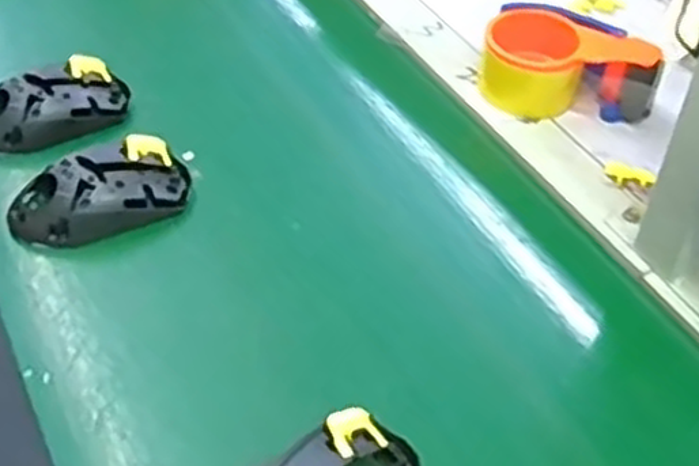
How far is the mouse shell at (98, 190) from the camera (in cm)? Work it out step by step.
Edge pixels: (7, 223), (186, 165)
Physical size ≈ 12.6 cm
Apparent size = √((186 − 7)² + (223 − 165)²) = 188 px
Focal length ≈ 890 px
Distance from the camera = focal length × physical size / apparent size = 890 × 12.6 / 188 = 59.6 cm
